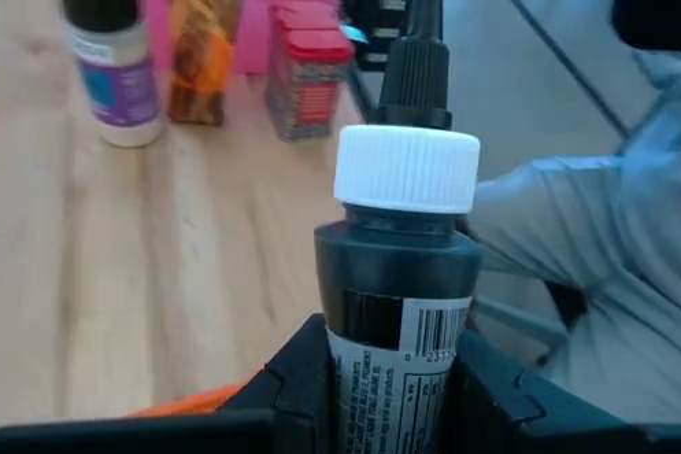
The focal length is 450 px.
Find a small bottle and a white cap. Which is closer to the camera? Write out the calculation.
Small bottle: pixel (106, 22), depth: about 25.0 cm
White cap: pixel (407, 166), depth: about 7.5 cm
Comparison: 7.5 < 25.0
Closer to the camera: white cap
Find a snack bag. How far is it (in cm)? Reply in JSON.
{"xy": [193, 95], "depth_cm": 32.2}
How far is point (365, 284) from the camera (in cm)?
7.6
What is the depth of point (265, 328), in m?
0.271
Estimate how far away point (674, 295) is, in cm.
60.4
